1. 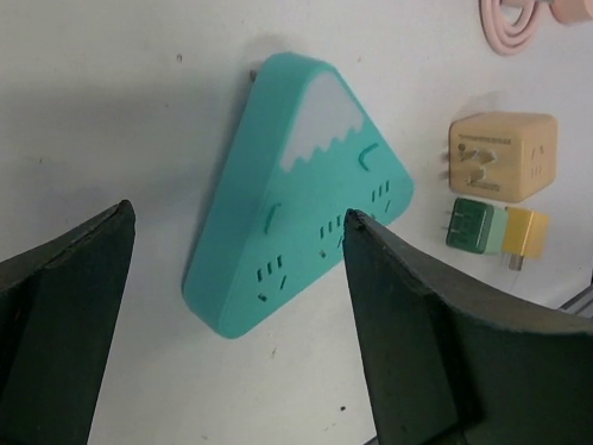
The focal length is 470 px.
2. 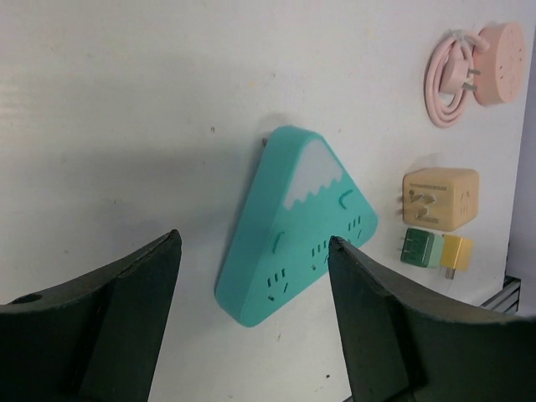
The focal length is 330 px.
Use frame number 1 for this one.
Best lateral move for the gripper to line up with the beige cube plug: right.
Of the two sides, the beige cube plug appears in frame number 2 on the right.
